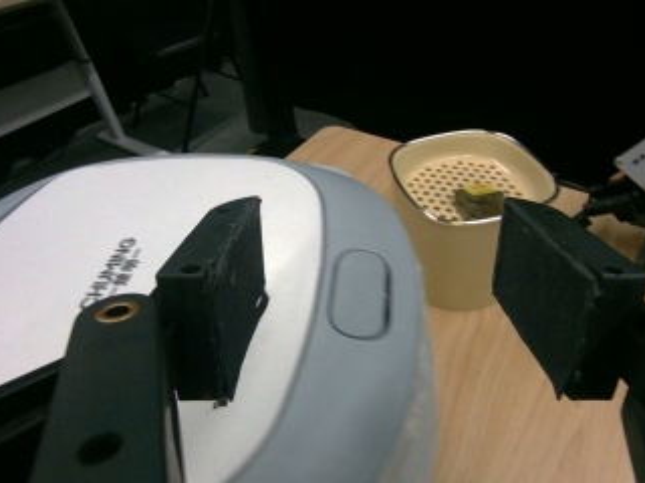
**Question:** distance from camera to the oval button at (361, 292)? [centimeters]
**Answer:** ~15.7 centimetres

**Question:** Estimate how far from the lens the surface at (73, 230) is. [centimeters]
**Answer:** ~19.5 centimetres

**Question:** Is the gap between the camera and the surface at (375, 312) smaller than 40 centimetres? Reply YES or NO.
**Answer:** YES

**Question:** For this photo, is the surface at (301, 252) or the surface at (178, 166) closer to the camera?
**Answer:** the surface at (301, 252)

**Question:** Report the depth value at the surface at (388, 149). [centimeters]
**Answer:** ~67.9 centimetres

